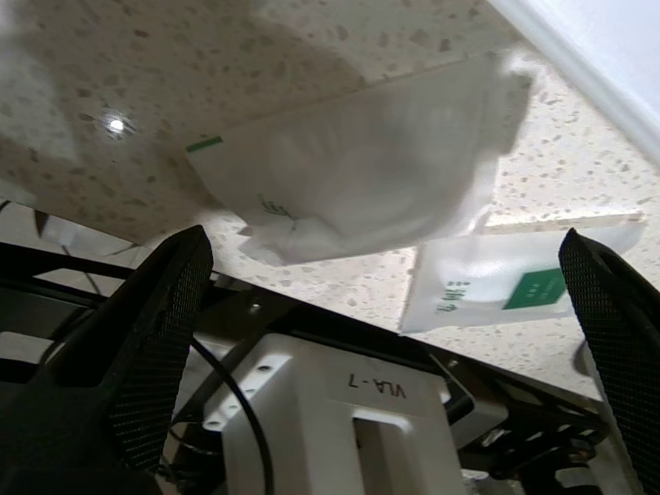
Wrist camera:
Query: Wedging a spacer between the green-square sachet @ column 518, row 289 and the plain sachet @ column 362, row 176, should it be placed just right or left of the plain sachet @ column 362, row 176 in the image?
Result: right
Query: If motion from the plain sachet @ column 362, row 176's position to the green-square sachet @ column 518, row 289's position continued one more equal step, would it end up to the right or left of the green-square sachet @ column 518, row 289?
Result: right
